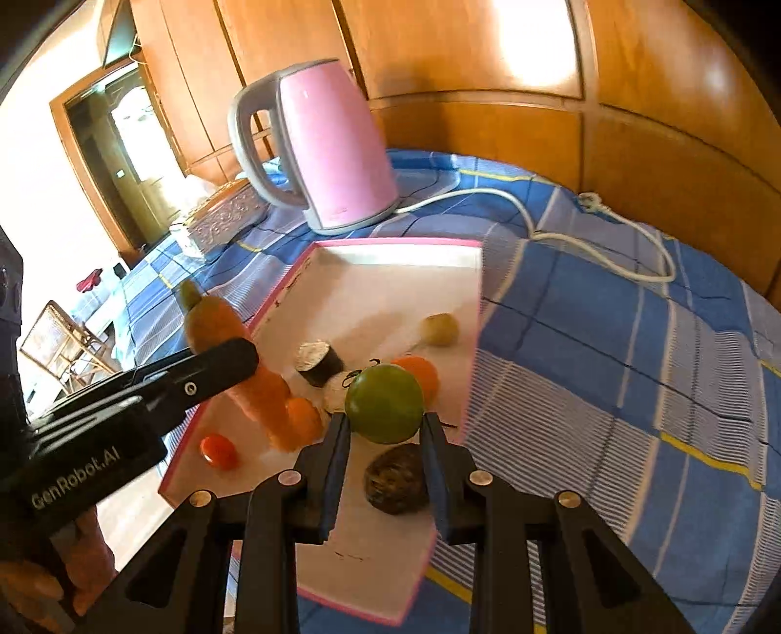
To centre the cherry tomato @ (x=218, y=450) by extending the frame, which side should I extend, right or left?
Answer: left
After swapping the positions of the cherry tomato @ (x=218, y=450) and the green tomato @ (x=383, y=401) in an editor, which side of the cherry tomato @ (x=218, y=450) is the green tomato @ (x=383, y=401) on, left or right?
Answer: left
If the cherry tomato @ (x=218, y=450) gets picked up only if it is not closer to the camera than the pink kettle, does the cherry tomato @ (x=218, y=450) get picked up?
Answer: no
